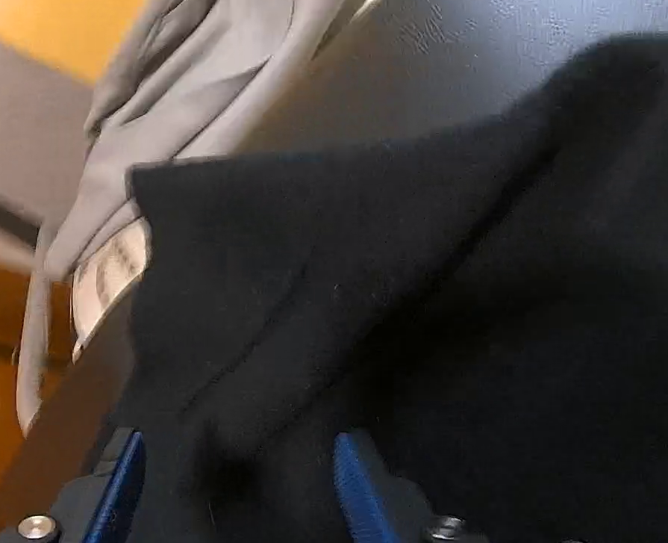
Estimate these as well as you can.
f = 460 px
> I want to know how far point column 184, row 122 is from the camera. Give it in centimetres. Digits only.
51.7
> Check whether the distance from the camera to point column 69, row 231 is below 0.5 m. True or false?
false
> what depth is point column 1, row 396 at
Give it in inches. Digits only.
38.5
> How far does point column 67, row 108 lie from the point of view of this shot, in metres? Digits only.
0.678
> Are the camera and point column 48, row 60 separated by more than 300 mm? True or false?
true
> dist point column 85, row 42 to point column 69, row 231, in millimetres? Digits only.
340
